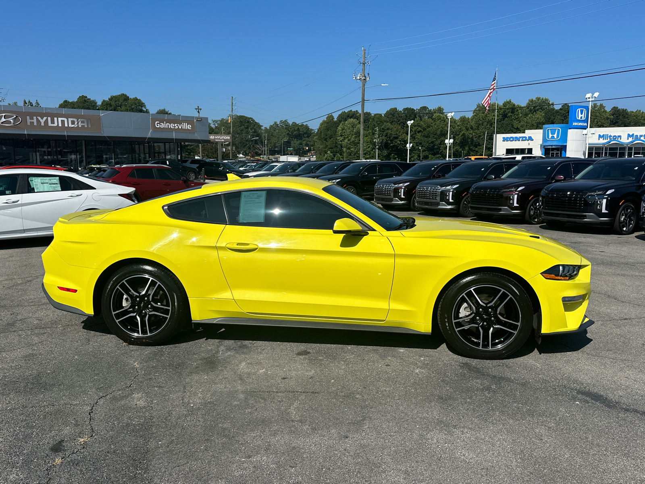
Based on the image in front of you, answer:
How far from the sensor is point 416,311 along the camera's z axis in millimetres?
4348

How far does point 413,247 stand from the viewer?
434 centimetres

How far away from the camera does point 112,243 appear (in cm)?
464

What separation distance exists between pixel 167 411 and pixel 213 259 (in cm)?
141

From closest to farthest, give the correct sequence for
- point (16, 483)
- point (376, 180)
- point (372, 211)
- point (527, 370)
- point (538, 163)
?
point (16, 483), point (527, 370), point (372, 211), point (538, 163), point (376, 180)

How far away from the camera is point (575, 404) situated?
358 cm

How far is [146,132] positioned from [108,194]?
3430 cm

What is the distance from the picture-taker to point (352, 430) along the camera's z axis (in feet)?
10.6

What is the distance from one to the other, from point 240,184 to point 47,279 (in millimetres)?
2086

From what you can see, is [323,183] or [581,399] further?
[323,183]

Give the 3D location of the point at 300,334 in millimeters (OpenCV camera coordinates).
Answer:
(-219, 901, 5047)

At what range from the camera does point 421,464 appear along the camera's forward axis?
9.45 feet

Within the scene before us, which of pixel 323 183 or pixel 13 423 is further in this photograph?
pixel 323 183

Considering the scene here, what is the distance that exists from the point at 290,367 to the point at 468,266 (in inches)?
66.4

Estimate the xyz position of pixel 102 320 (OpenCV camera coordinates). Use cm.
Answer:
(-236, 84, 553)

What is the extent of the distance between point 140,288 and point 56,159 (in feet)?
132

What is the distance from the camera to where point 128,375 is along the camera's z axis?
13.4ft

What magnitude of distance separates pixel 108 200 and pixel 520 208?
32.6 feet

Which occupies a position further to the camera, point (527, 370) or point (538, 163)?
point (538, 163)

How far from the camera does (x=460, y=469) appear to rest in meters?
2.83

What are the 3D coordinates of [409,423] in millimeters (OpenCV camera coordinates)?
(562, 1169, 3322)

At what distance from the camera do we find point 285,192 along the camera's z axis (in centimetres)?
464

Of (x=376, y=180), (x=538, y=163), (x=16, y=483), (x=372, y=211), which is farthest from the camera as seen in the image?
(x=376, y=180)
